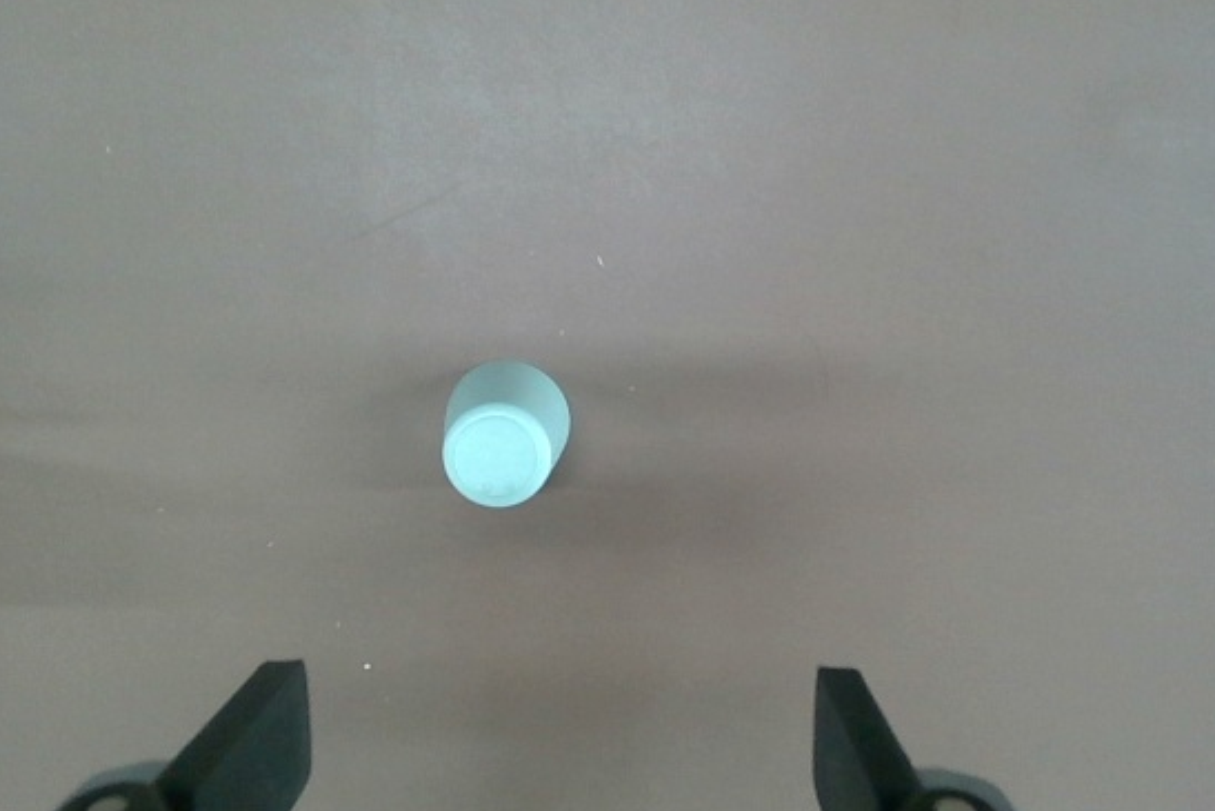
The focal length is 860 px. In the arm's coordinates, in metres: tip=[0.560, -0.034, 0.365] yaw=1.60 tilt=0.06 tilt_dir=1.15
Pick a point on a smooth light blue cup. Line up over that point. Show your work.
Smooth light blue cup: at (505, 416)
Spot straight below the gripper: (569, 387)
Gap right in the image ≈ -0.032 m
Gap up in the image ≈ -0.001 m
Image right, in the arm's axes = (cos(yaw), sin(yaw)) = (cos(1.60), sin(1.60)) = (-0.029, 1.000)
Image up, in the arm's axes = (-sin(yaw), cos(yaw)) = (-1.000, -0.029)
Move = gap right · image right + gap up · image up = -0.032 · (-0.029, 1.000) + (-0.001) · (-1.000, -0.029) = (0.002, -0.032) m
Target = tip + move = (0.560, -0.034) + (0.002, -0.032) = (0.562, -0.066) m
Length of the move = √(0.002² + (-0.032)²) = 0.032 m
Lined up to begin with (within 0.02 m)? 0.032 ≥ 0.02, so no
